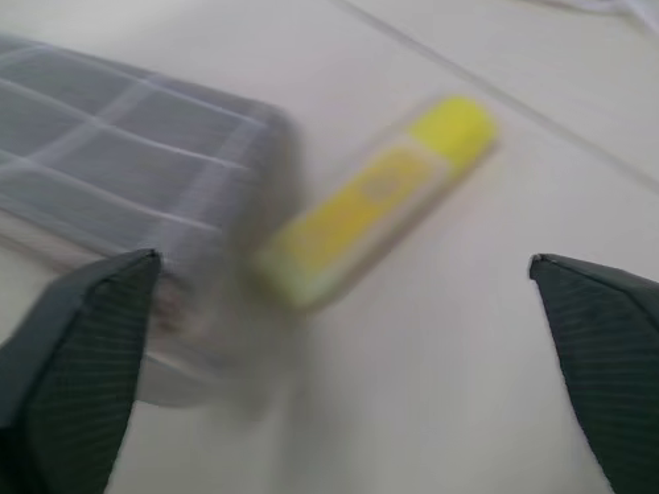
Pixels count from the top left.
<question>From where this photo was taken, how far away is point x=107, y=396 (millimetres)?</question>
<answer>73</answer>
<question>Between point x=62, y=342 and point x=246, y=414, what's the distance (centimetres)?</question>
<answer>8.6</answer>
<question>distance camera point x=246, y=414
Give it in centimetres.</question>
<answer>14.0</answer>
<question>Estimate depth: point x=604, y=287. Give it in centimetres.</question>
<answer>8.1</answer>
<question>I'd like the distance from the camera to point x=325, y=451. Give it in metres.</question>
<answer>0.140</answer>
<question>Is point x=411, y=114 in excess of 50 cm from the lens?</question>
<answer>no</answer>
